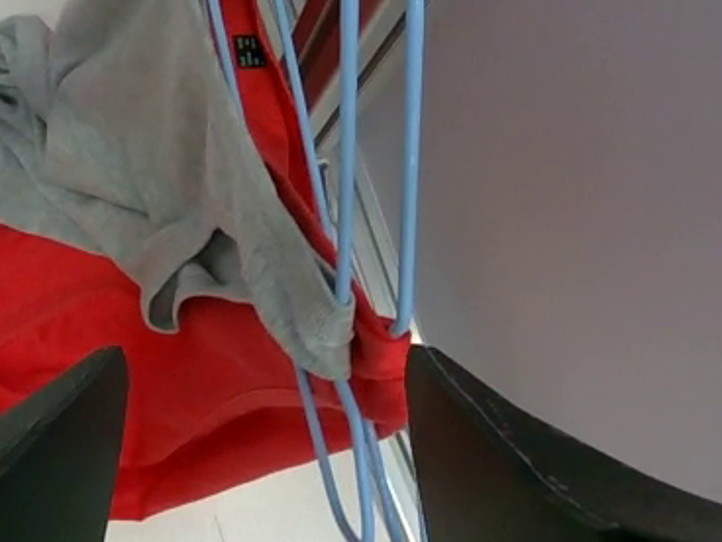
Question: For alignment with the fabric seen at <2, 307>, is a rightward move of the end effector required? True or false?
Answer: false

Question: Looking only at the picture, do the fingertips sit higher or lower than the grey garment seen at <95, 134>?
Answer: lower

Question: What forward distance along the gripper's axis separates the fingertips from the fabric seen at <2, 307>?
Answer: 206 millimetres

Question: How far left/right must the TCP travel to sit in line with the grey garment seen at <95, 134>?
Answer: left by 104 millimetres

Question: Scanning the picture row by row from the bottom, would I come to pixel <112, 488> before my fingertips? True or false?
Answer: true

